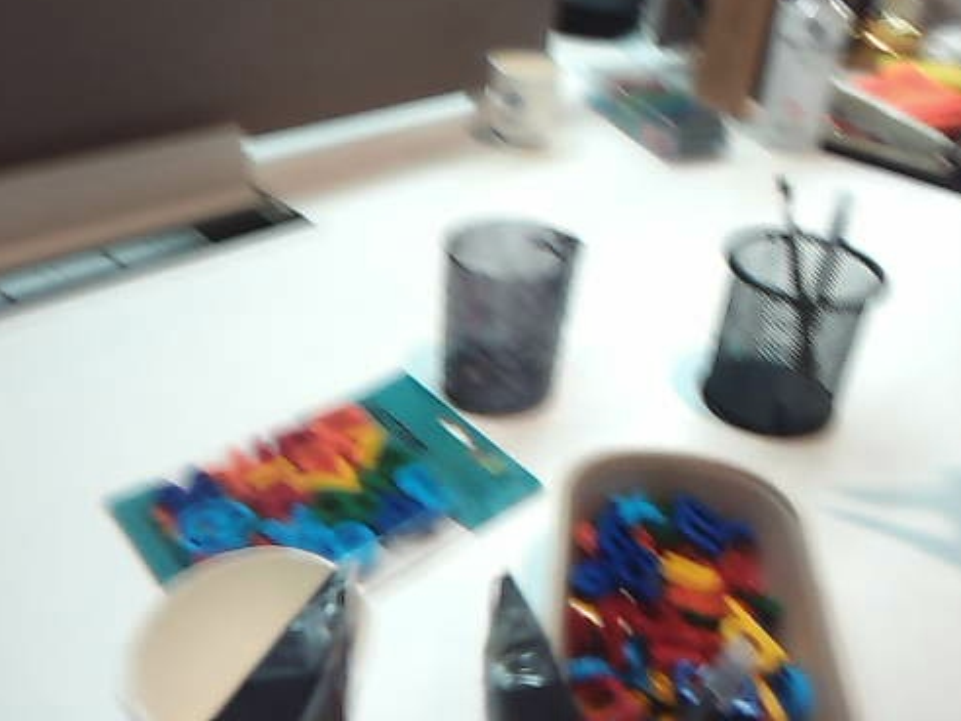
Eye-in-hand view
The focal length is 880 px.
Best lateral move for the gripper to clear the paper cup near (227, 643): right.
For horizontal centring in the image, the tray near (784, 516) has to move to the left.
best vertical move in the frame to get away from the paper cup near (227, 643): up
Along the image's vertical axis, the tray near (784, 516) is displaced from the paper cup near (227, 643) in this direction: up.
